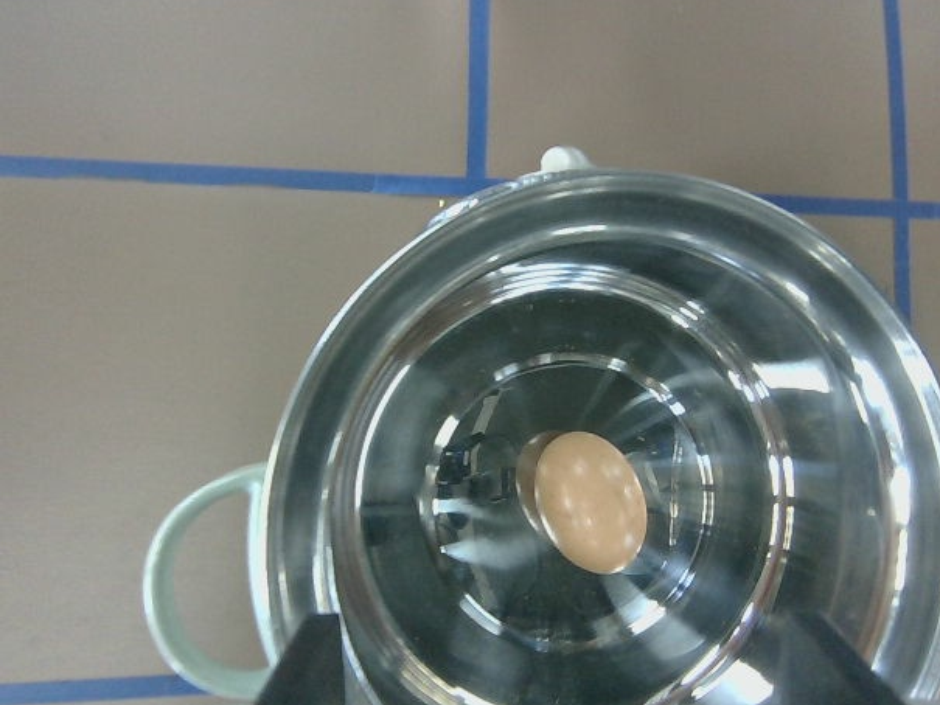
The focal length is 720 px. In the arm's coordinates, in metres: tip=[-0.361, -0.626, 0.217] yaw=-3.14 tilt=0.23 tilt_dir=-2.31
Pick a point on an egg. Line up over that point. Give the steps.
Egg: pixel (588, 491)
Going straight down, the gripper lands at: (475, 523)
Offset right in the picture ≈ 0.041 m
Offset up in the picture ≈ 0.017 m
Picture right, in the arm's axes = (cos(yaw), sin(yaw)) = (cos(-3.14), sin(-3.14)) = (-1.000, -0.002)
Picture up, in the arm's axes = (-sin(yaw), cos(yaw)) = (0.002, -1.000)
Move = offset right × picture right + offset up × picture up = 0.041 × (-1.000, -0.002) + 0.017 × (0.002, -1.000) = (-0.041, -0.017) m
Target = tip + move = (-0.361, -0.626) + (-0.041, -0.017) = (-0.402, -0.643) m
Distance to move = √((-0.041)² + (-0.017)²) = 0.044 m
Lined up before the move (within 0.02 m)? 0.044 ≥ 0.02, so no
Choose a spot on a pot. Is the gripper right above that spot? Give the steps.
Pot: pixel (661, 314)
Going straight down, the gripper lands at: (475, 523)
Offset right in the picture ≈ 0.077 m
Offset up in the picture ≈ 0.090 m
Picture right, in the arm's axes = (cos(yaw), sin(yaw)) = (cos(-3.14), sin(-3.14)) = (-1.000, -0.002)
Picture up, in the arm's axes = (-sin(yaw), cos(yaw)) = (0.002, -1.000)
Move = offset right × picture right + offset up × picture up = 0.077 × (-1.000, -0.002) + 0.090 × (0.002, -1.000) = (-0.077, -0.090) m
Target = tip + move = (-0.361, -0.626) + (-0.077, -0.090) = (-0.438, -0.716) m
Distance to move = √((-0.077)² + (-0.090)²) = 0.118 m
Lined up (within 0.02 m)? 0.118 ≥ 0.02, so no
